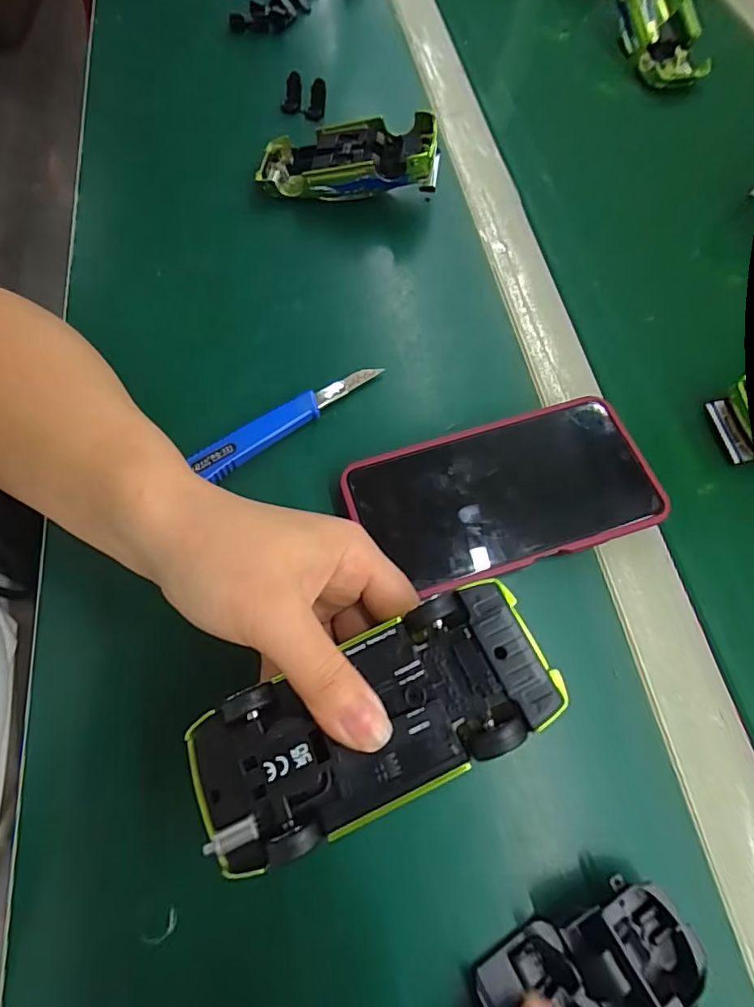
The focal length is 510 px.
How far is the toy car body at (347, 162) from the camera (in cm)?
38.0
